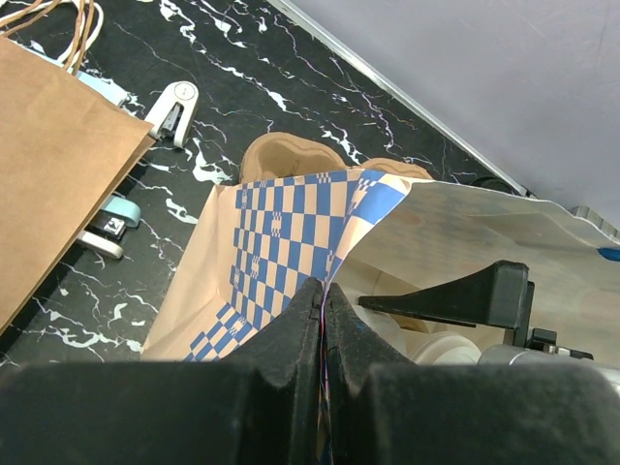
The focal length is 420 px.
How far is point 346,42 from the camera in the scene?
0.567 m

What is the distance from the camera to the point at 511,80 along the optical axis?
0.491 meters

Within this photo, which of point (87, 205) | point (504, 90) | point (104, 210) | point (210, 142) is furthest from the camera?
point (504, 90)

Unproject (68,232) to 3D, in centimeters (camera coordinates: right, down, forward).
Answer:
(-19.3, 0.0, 34.2)

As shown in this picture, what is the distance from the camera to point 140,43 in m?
0.461

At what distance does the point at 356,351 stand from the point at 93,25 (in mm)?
494

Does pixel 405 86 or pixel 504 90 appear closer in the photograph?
pixel 504 90

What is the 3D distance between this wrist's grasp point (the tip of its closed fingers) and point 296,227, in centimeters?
2.8

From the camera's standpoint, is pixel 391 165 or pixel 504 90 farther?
pixel 504 90

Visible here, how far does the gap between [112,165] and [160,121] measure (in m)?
0.080

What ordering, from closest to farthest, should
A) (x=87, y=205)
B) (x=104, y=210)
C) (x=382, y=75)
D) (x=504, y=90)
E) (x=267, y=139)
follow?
(x=87, y=205) < (x=104, y=210) < (x=267, y=139) < (x=504, y=90) < (x=382, y=75)

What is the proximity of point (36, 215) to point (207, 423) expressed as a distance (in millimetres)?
374

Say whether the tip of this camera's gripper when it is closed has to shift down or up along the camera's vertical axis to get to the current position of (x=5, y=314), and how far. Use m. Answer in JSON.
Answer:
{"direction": "down", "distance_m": 0.042}

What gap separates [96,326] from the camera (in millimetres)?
374

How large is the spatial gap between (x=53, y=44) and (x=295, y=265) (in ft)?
1.375

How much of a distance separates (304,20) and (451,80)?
0.206 meters

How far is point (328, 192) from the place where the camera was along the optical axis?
14.6cm

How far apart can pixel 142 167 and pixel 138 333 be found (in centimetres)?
16.3

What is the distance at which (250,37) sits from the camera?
0.506m

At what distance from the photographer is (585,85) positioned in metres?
0.446

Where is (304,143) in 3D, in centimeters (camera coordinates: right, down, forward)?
(-0.5, -8.9, 42.1)

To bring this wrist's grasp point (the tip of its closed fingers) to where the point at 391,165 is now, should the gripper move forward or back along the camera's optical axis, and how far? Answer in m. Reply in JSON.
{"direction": "forward", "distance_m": 0.287}

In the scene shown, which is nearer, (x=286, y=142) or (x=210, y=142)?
(x=286, y=142)

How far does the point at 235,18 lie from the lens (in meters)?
0.507

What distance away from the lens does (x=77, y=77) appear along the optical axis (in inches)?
15.61

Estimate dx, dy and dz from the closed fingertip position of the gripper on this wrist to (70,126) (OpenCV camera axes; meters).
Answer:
(-0.206, -0.109, 0.211)

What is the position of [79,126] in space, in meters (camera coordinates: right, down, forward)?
(-0.195, -0.090, 0.362)
